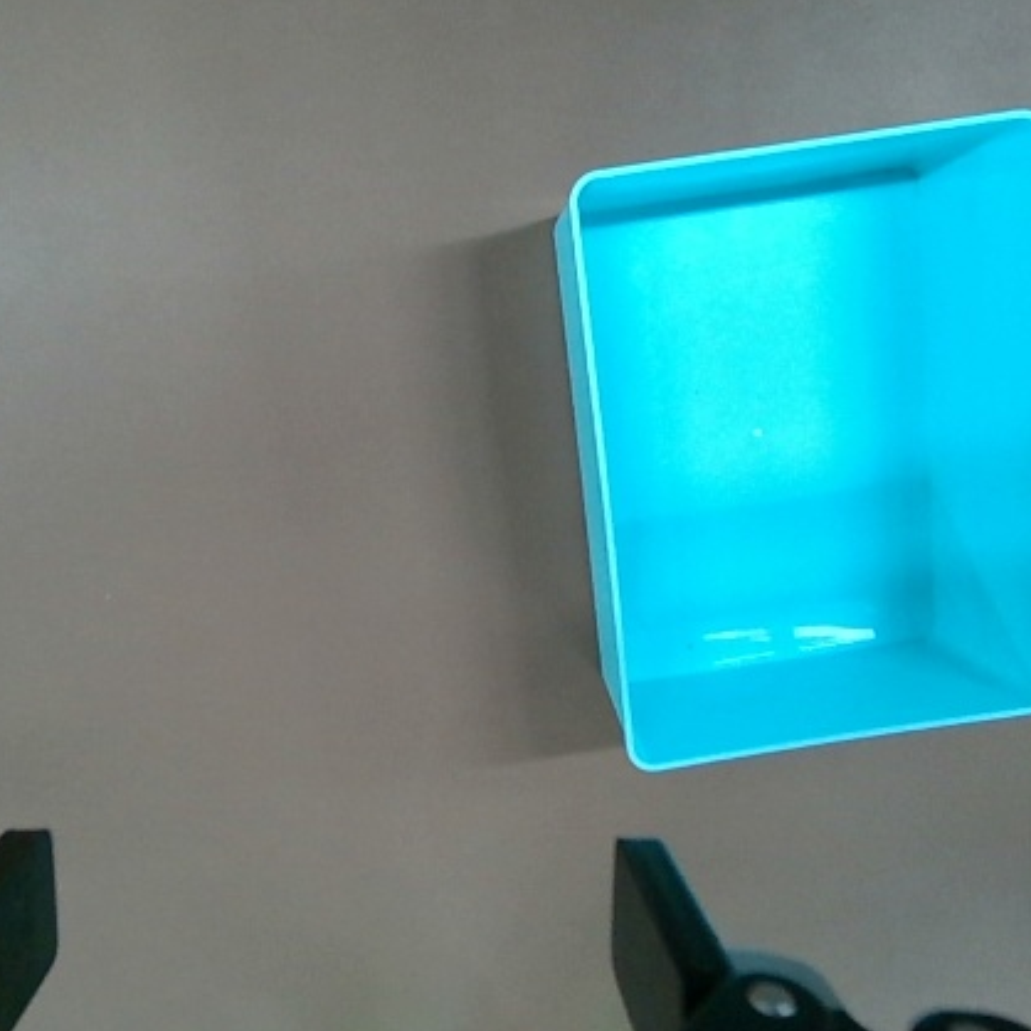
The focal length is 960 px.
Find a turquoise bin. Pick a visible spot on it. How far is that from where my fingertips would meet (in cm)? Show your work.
Where the fingertips would meet: at (342, 854), depth ≈ 16.4 cm
Turquoise bin: at (807, 324), depth ≈ 58.5 cm
Ahead = object depth - fingertip depth = 58.5 - 16.4 = 42.1 cm
Right of the fingertips ≈ 25.8 cm
Down from the fingertips ≈ -17.2 cm
Distance = √(ahead² + right² + down²) = √(42.1² + 25.8² + (-17.2)²) = 52.3 cm
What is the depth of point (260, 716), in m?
0.622
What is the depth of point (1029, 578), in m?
0.537
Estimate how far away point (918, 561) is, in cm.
61.5
